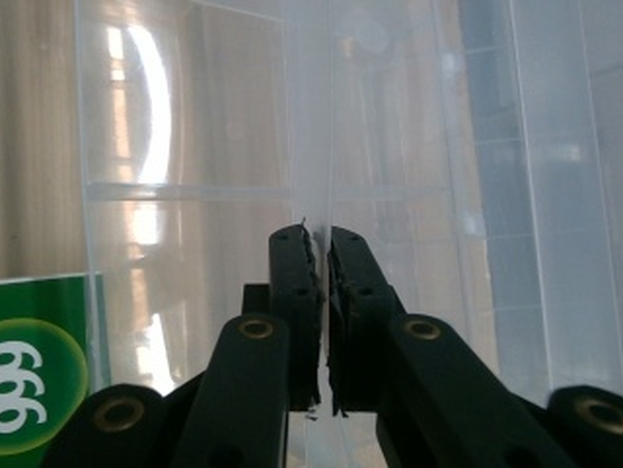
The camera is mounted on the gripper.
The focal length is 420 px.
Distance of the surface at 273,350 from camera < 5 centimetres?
no
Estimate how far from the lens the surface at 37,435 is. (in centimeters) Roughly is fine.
16 centimetres
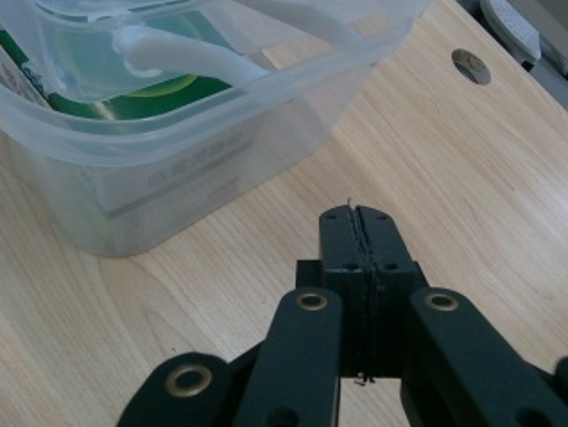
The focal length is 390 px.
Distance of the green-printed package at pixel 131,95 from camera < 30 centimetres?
yes
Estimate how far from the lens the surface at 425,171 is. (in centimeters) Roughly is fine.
29 centimetres
